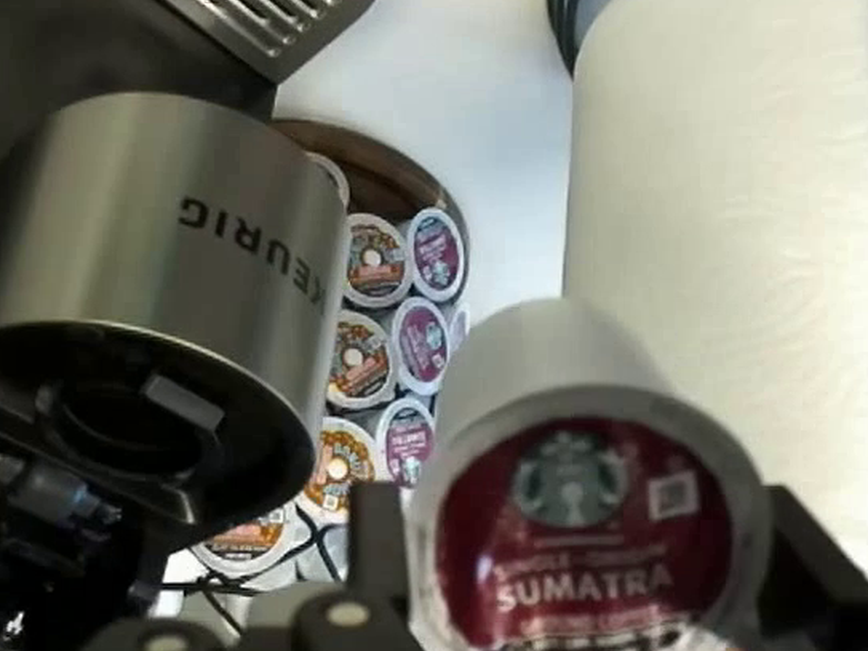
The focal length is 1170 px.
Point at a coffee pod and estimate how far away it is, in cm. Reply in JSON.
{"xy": [587, 520], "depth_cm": 15.6}
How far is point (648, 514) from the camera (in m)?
0.15
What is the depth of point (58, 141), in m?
0.37
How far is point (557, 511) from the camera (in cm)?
15.6
